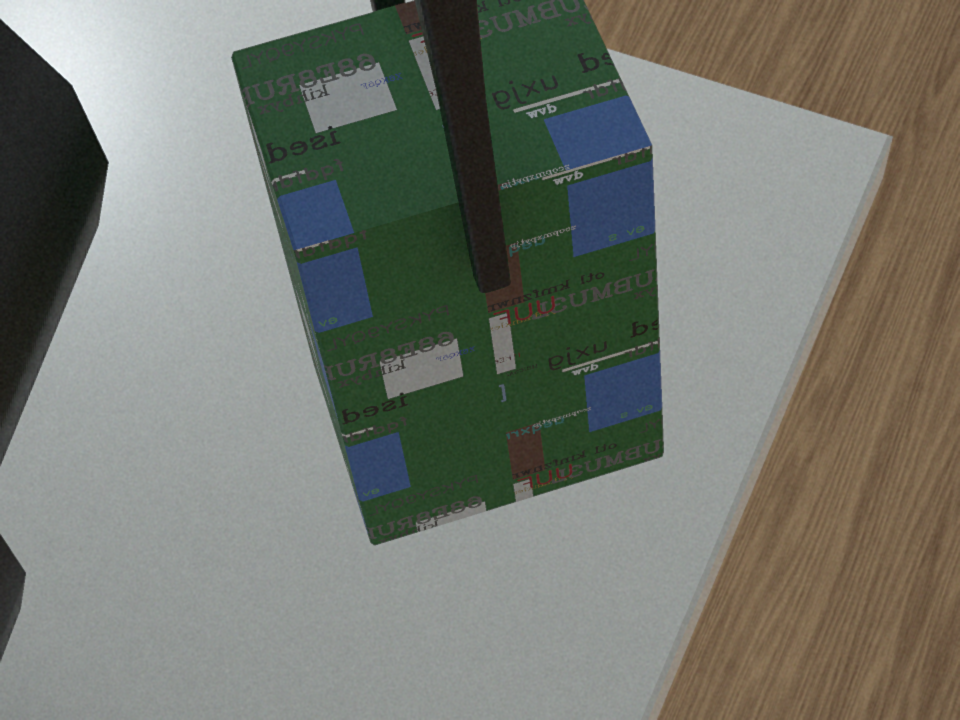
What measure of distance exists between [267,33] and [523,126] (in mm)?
485

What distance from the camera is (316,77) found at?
472 millimetres

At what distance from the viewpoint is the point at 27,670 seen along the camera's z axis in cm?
73.7

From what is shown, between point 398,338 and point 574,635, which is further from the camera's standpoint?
point 574,635

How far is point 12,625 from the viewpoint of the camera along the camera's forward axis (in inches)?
23.30

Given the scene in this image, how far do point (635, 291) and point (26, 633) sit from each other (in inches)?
13.33

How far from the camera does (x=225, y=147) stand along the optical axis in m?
0.883

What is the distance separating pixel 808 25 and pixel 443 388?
175.0 cm

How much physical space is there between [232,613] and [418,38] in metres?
0.327

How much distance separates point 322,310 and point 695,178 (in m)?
0.436

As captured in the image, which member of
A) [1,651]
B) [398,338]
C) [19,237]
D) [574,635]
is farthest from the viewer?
[574,635]

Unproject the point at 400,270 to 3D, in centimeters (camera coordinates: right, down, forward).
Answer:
(-1.7, -1.9, 46.0)

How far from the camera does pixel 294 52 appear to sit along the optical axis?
0.477 meters

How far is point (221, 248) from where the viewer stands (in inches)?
33.49

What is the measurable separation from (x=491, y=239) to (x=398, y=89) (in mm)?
44

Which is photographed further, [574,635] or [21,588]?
[574,635]

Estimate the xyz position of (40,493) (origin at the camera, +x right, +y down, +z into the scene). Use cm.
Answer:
(-16.1, 4.9, 78.0)

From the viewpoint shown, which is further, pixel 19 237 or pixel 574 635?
pixel 574 635

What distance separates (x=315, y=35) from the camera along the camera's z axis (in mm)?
480

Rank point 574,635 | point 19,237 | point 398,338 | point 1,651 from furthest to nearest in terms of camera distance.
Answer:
point 574,635 > point 1,651 > point 398,338 > point 19,237

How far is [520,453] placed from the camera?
1.740 feet

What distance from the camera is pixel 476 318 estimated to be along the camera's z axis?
0.481m

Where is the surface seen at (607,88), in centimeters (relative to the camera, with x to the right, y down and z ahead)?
(2.8, -5.9, 46.2)
